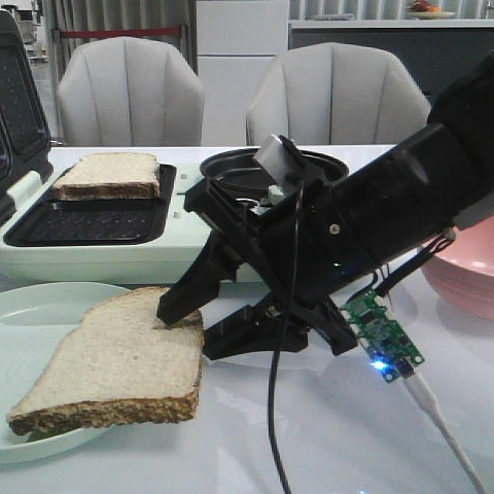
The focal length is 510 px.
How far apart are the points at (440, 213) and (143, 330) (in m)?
0.206
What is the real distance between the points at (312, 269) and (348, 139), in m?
1.181
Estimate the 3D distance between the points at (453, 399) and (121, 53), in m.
1.757
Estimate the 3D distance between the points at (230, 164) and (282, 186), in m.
0.269
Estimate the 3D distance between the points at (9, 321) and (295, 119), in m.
1.127
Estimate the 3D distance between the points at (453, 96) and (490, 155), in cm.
4.0
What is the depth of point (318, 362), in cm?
37.8
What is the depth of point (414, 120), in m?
1.290
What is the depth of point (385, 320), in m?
0.297
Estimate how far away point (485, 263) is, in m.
0.476
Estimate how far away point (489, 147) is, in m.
0.253
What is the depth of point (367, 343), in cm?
29.5
